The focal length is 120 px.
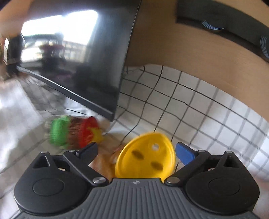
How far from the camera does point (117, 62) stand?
196mm

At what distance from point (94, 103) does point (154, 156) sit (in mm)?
149

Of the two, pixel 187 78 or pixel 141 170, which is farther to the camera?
pixel 187 78

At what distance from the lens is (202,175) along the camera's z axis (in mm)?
55

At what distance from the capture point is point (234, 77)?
212mm

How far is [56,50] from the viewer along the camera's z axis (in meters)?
0.261

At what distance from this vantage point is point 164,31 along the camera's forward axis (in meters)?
0.258

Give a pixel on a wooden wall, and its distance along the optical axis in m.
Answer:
[185,50], 0.255 m

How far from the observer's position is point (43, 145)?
8.23 inches

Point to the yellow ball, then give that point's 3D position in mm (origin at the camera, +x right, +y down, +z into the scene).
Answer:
[146,156], at (17, 68, 194)

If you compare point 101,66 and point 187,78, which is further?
point 187,78

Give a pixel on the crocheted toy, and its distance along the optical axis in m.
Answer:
[74,132], 0.221 m

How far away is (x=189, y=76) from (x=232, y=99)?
0.384 feet

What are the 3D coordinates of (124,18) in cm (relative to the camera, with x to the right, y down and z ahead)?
(-1.9, -16.0, 16.4)

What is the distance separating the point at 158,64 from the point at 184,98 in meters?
0.110

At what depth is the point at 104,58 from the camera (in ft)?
0.670

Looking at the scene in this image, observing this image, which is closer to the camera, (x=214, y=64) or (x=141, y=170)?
(x=141, y=170)

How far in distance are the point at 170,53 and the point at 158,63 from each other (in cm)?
4.2

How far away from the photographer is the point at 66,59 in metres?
0.252

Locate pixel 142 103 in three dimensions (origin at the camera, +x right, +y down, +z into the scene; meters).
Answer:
(0.015, -0.025, 0.299)
